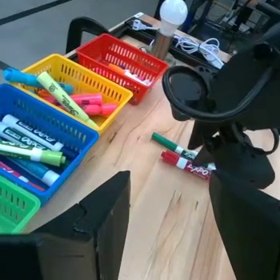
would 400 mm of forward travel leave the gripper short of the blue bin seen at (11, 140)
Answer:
No.
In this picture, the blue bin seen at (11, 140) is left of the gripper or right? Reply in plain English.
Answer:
Left for the blue bin seen at (11, 140).
